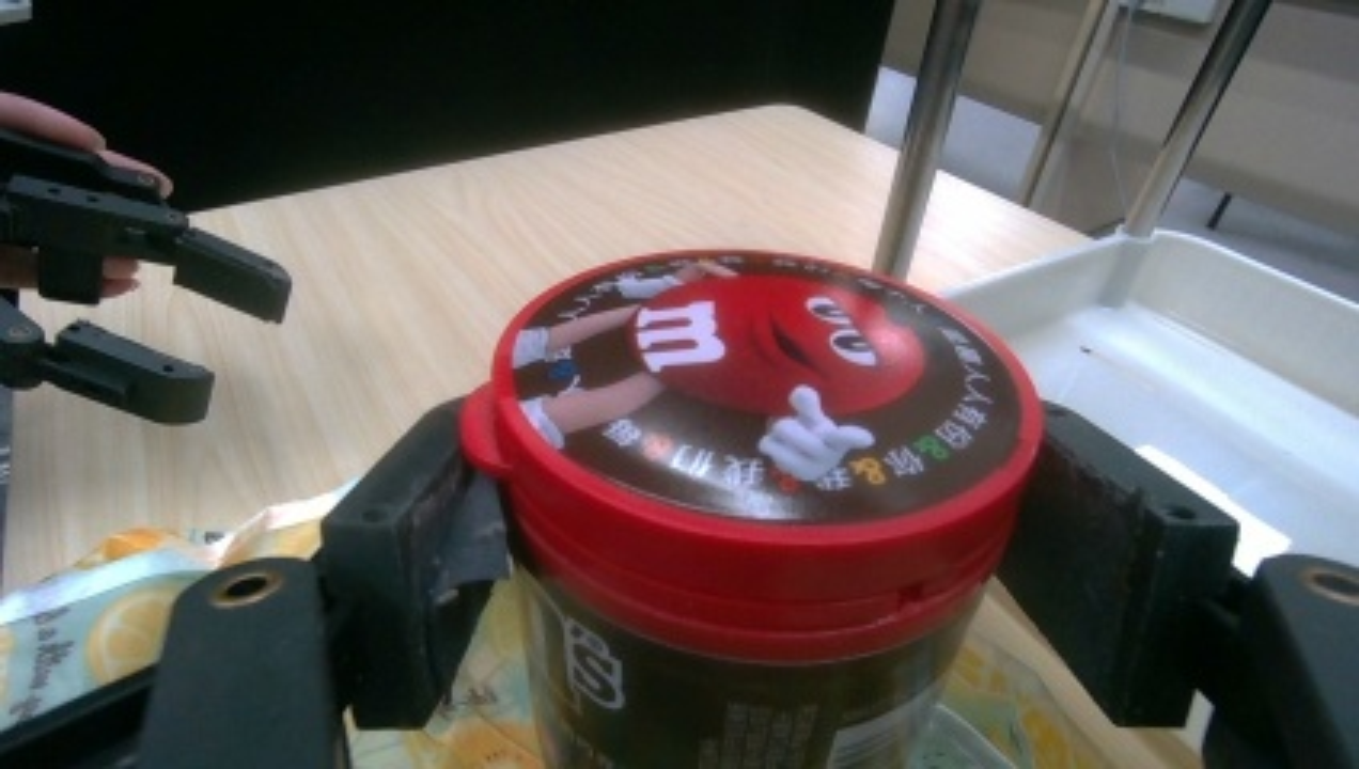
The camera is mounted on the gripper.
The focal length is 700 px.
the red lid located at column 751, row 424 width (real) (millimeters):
58
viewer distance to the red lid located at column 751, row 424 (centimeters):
7.2
